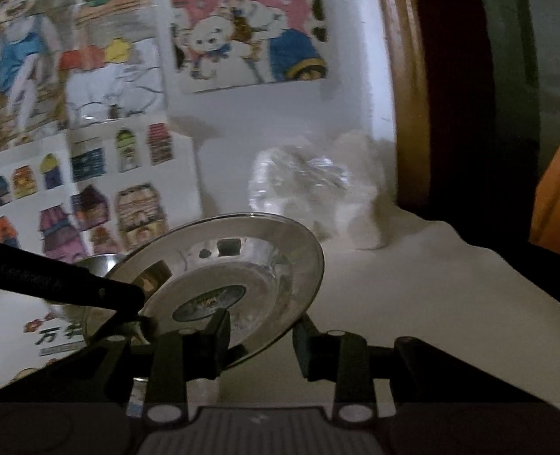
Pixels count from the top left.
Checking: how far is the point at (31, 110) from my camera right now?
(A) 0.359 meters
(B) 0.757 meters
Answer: (A) 0.359 meters
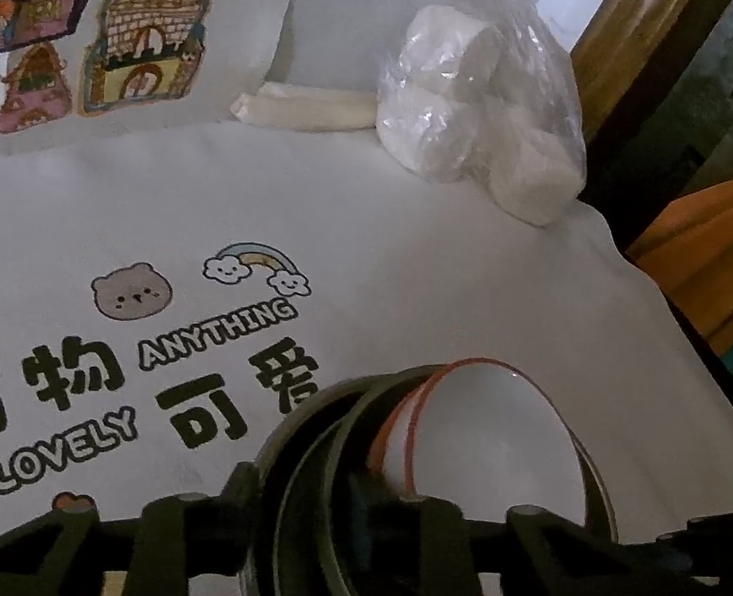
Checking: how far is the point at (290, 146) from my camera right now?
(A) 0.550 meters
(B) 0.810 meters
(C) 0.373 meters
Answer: (C) 0.373 meters
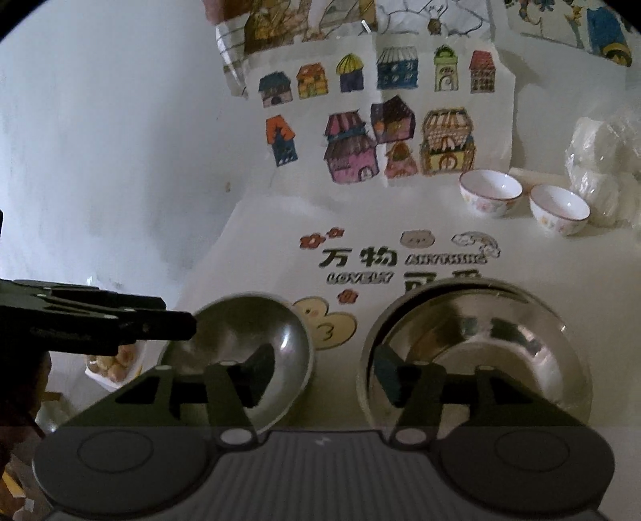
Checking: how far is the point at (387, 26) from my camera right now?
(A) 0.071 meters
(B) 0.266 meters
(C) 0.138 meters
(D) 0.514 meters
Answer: (B) 0.266 meters
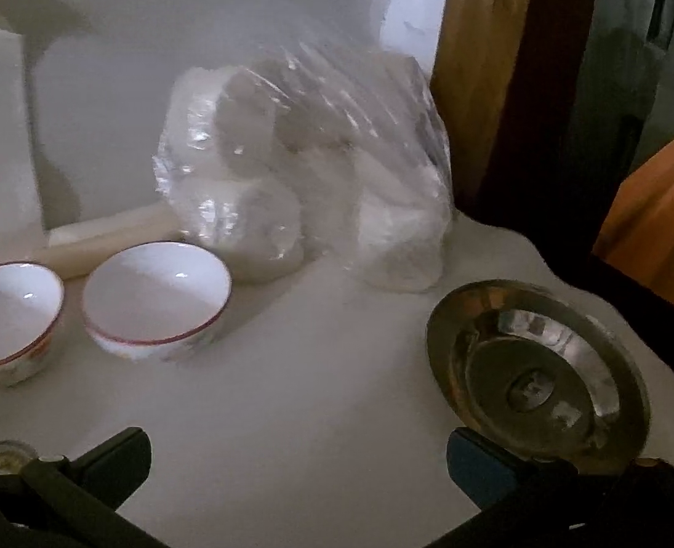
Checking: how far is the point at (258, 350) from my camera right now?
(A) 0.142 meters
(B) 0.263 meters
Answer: (B) 0.263 meters
